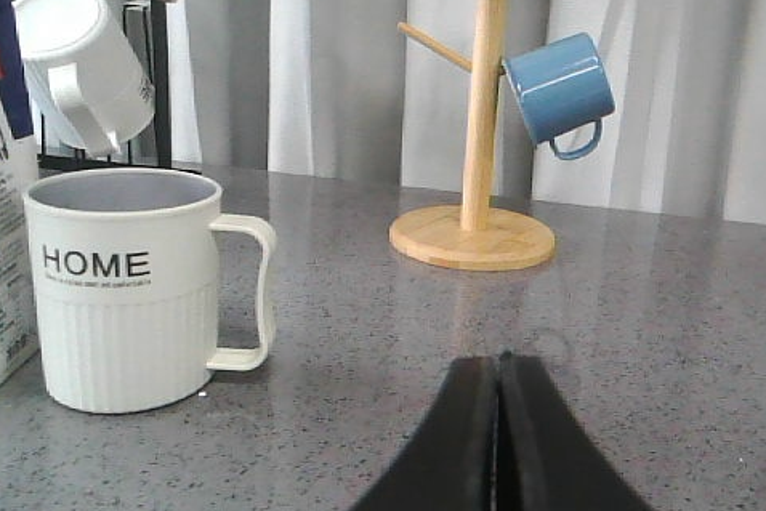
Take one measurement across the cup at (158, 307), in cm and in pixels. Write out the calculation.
True size ≈ 11.9 cm
Endpoints: (144, 169), (169, 403)
Apparent size = √((169 − 144)² + (403 − 169)²) = 235 px
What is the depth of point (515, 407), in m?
0.096
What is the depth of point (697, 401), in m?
0.417
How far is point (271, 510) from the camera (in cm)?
30.7
